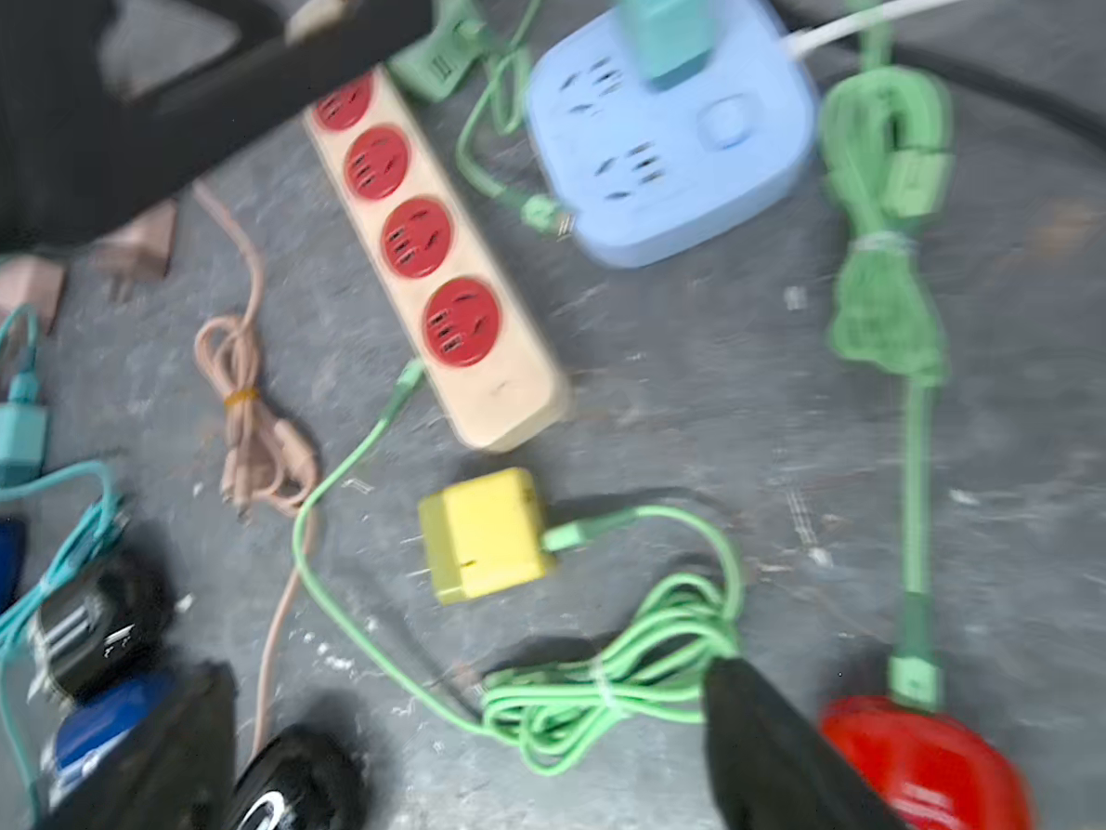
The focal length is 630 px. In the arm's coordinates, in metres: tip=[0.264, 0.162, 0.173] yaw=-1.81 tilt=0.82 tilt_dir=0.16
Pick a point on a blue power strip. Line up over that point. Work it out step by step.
Blue power strip: at (666, 165)
Spot straight below the gripper: (636, 593)
Offset right in the image ~ 0.025 m
Offset up in the image ~ 0.149 m
Image right, in the arm's axes = (cos(yaw), sin(yaw)) = (cos(-1.81), sin(-1.81)) = (-0.237, -0.972)
Image up, in the arm's axes = (-sin(yaw), cos(yaw)) = (0.972, -0.237)
Move = offset right * image right + offset up * image up = 0.025 * (-0.237, -0.972) + 0.149 * (0.972, -0.237) = (0.139, -0.060) m
Target = tip + move = (0.264, 0.162) + (0.139, -0.060) = (0.403, 0.102) m
Distance to move = sqrt(0.139**2 + (-0.060)**2) = 0.151 m
Lined up before moving (within 0.02 m)? 0.151 >= 0.02, so no
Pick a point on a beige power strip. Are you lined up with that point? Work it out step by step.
Beige power strip: at (492, 367)
Spot straight below the gripper: (636, 593)
Offset right in the image ~ -0.049 m
Offset up in the image ~ 0.082 m
Image right, in the arm's axes = (cos(yaw), sin(yaw)) = (cos(-1.81), sin(-1.81)) = (-0.237, -0.972)
Image up, in the arm's axes = (-sin(yaw), cos(yaw)) = (0.972, -0.237)
Move = offset right * image right + offset up * image up = -0.049 * (-0.237, -0.972) + 0.082 * (0.972, -0.237) = (0.091, 0.028) m
Target = tip + move = (0.264, 0.162) + (0.091, 0.028) = (0.355, 0.190) m
Distance to move = sqrt(0.091**2 + 0.028**2) = 0.095 m
Lined up (within 0.02 m)? 0.095 >= 0.02, so no
